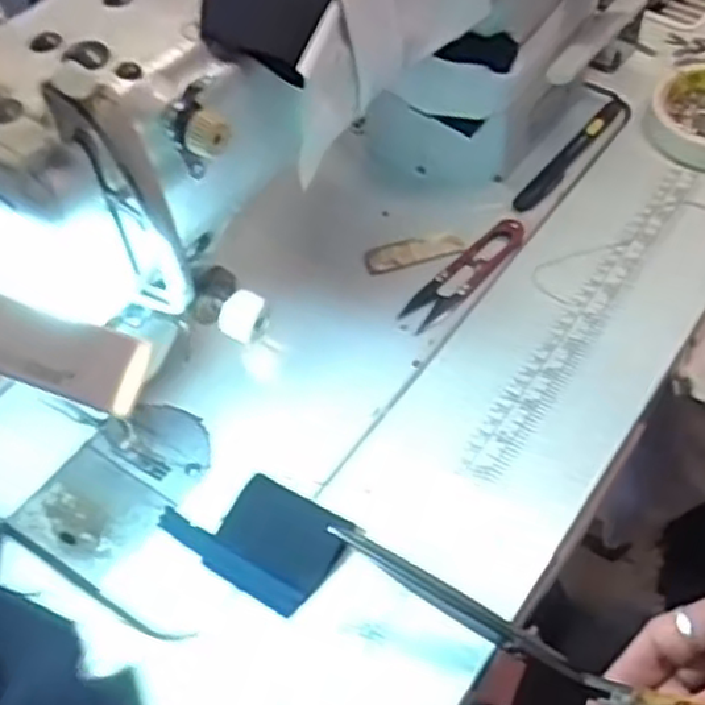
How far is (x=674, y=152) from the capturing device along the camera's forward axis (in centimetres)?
61.1

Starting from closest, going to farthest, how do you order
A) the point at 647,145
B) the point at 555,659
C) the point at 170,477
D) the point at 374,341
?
the point at 555,659 → the point at 170,477 → the point at 374,341 → the point at 647,145

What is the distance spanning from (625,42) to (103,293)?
486 millimetres

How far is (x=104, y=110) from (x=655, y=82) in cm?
50.0

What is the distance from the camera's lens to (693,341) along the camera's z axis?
1.747 feet

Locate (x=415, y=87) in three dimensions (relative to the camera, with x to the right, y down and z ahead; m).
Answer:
(0.037, -0.154, 0.543)

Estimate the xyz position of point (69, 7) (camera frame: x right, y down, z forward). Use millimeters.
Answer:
(-102, -124, 347)

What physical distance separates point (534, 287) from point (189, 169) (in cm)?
26.6

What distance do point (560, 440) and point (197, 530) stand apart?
19.1 cm

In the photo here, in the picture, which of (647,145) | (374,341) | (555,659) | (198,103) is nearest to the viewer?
(198,103)

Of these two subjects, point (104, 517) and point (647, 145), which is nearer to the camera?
point (104, 517)

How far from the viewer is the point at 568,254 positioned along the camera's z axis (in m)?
0.558

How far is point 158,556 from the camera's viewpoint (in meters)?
0.450

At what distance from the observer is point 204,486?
18.58 inches

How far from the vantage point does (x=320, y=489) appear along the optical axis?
18.42 inches

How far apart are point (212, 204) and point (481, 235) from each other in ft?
0.806

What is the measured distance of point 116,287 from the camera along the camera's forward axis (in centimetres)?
35.3

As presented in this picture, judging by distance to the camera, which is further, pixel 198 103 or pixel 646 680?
pixel 646 680

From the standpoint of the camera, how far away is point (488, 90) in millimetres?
539

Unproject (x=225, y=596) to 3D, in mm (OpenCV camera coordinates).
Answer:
(-59, 115, 438)

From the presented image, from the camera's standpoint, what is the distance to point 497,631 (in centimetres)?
39.7

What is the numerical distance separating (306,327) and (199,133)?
0.216 metres

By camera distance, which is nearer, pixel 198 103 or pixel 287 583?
pixel 198 103
